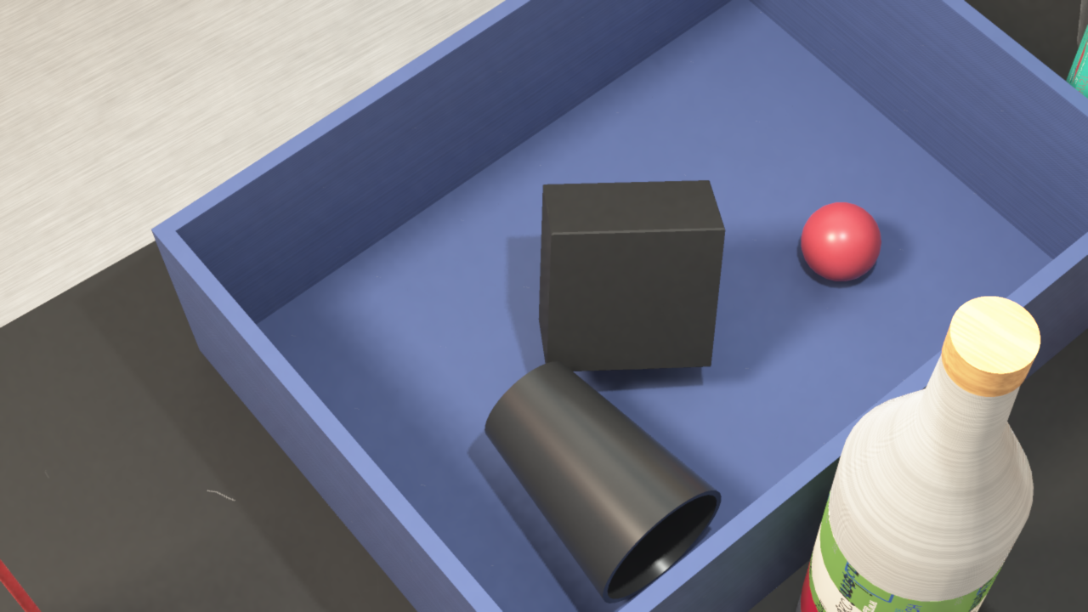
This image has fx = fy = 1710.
Give the depth of the cup located at 600,480 relative to the camera.
A. 0.805 m B. 1.354 m
-> A
Which sits closer to the camera, the bottle located at 932,480 or pixel 256,155, in this frame?
A. pixel 256,155 B. the bottle located at 932,480
-> B
The ball located at 841,241 — depth?
A. 0.906 m B. 1.718 m
-> A
how far away is the box located at 630,274 from the camera in this shot
A. 0.567 m B. 0.257 m C. 0.841 m D. 0.382 m
-> C
Can you estimate how far the ball located at 841,241 is from the cup located at 600,480?
A. 0.730 m B. 0.384 m C. 0.202 m D. 0.106 m
-> C
What is the Euclidean distance between pixel 1062,447 and the bottle located at 932,480?
A. 0.595 m B. 0.063 m C. 0.133 m D. 0.282 m
-> D
